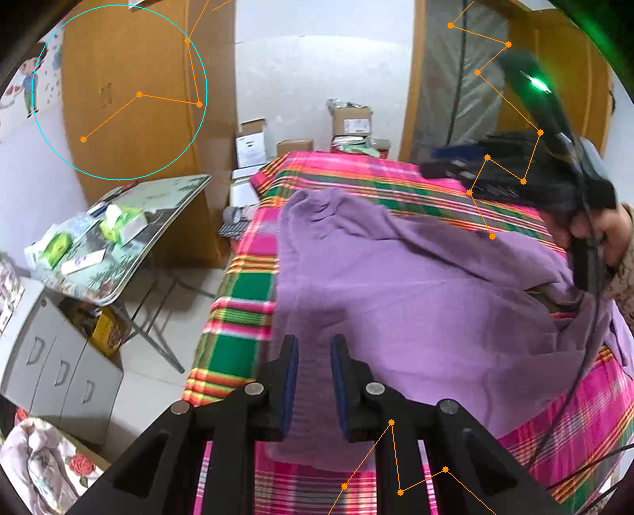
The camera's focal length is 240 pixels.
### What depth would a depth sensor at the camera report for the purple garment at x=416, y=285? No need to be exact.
22 cm.

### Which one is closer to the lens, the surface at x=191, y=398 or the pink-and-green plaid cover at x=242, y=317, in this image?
The surface at x=191, y=398.

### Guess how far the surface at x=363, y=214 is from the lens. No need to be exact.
27 cm.

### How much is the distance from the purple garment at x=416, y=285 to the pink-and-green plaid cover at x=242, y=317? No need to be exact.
16 cm.

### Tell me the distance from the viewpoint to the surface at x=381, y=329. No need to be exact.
19 cm.

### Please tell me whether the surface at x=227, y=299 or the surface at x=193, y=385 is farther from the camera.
The surface at x=227, y=299.

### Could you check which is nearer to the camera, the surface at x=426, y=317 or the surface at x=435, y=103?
The surface at x=426, y=317.

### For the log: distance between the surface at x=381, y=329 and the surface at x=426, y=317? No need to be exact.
4 cm.

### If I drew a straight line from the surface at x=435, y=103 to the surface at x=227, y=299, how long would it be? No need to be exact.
180 cm.

